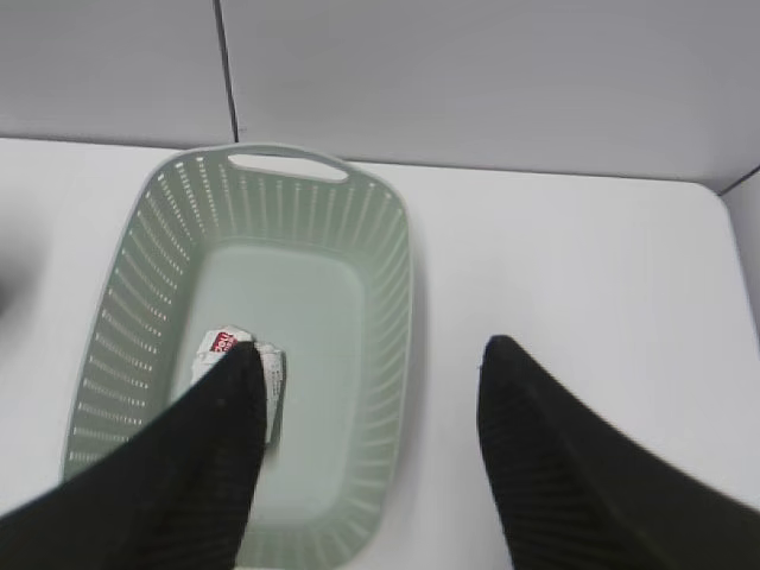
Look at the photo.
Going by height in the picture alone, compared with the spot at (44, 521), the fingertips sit higher.
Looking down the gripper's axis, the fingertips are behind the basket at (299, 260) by 25.5 cm.
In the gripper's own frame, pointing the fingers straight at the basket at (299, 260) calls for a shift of 4.7 cm to the left and 8.5 cm down.
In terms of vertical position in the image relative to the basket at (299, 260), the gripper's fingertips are further down.
